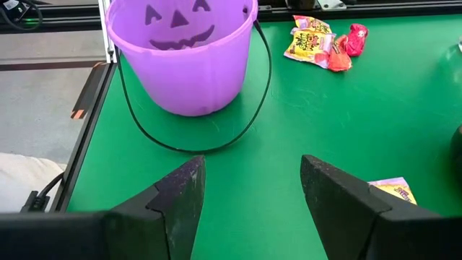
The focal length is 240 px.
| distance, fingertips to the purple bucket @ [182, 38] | 0.34 metres. |
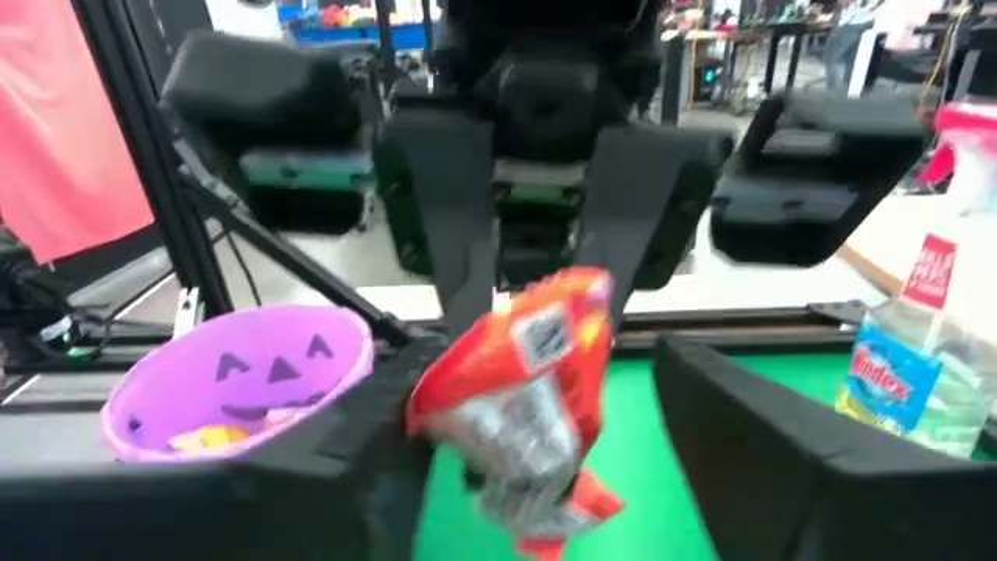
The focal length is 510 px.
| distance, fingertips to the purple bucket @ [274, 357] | 0.40 metres. |
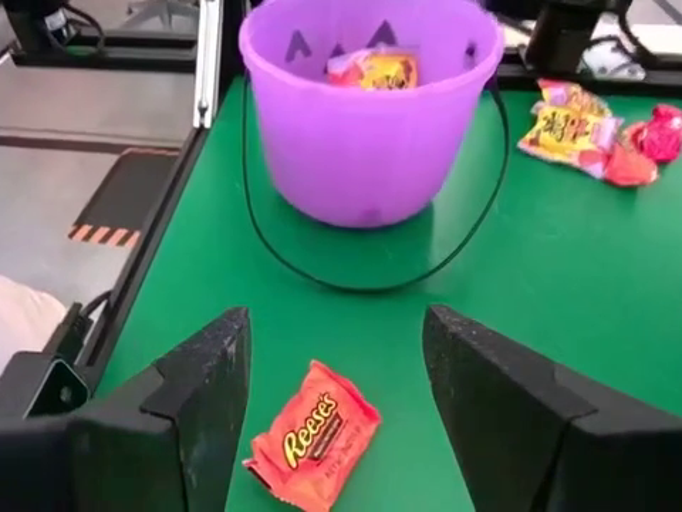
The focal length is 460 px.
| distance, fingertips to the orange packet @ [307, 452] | 0.15 metres. |
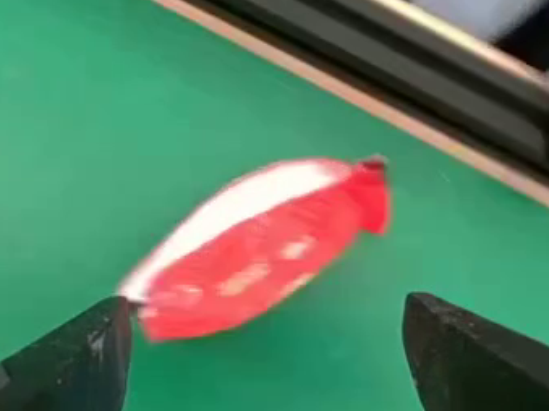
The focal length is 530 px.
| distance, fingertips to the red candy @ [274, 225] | 0.06 metres. |
